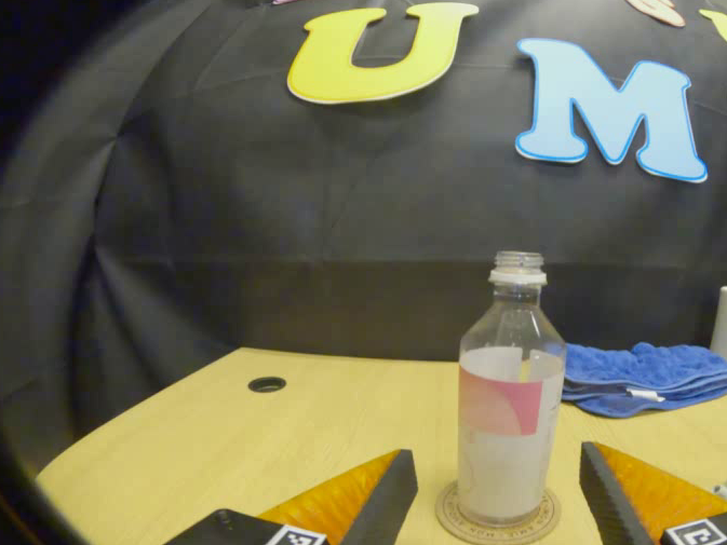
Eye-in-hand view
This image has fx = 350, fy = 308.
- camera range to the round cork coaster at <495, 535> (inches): 6.1
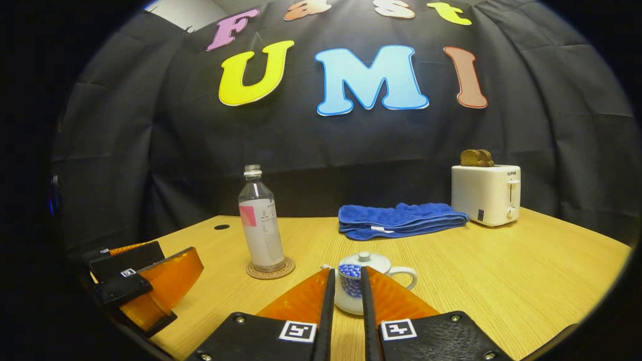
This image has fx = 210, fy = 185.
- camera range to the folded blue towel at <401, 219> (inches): 18.4
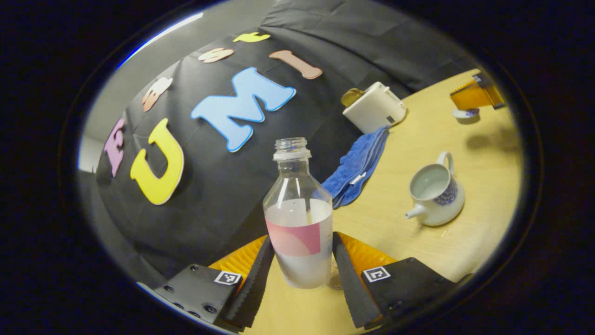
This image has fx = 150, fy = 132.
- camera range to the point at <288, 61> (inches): 22.3
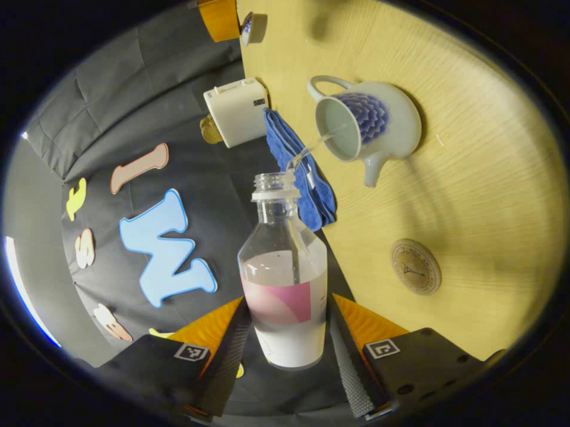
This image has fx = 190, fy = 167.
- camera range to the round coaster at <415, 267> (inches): 8.1
